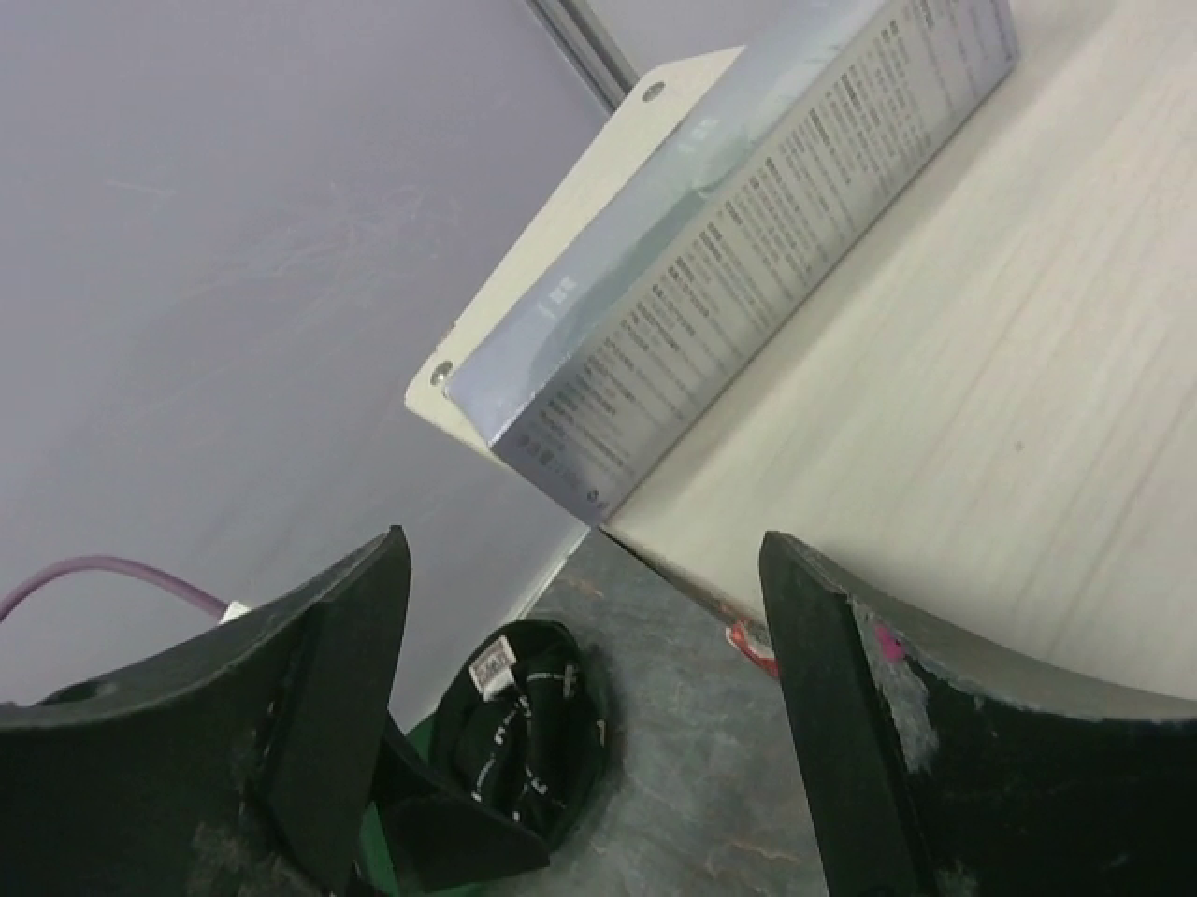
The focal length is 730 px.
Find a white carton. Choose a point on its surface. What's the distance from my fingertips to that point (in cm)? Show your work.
Where the fingertips would meet: at (585, 552), depth ≈ 14.9 cm
White carton: at (829, 113), depth ≈ 16.8 cm
Forward = object depth - fingertip depth = 16.8 - 14.9 = 1.9 cm
Right of the fingertips ≈ 5.6 cm
Down from the fingertips ≈ -9.9 cm
Distance = sqrt(forward^2 + right^2 + down^2) = sqrt(1.9^2 + 5.6^2 + (-9.9)^2) = 11.5 cm
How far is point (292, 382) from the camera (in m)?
0.608
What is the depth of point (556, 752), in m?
0.567
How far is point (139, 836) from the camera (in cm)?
6.2
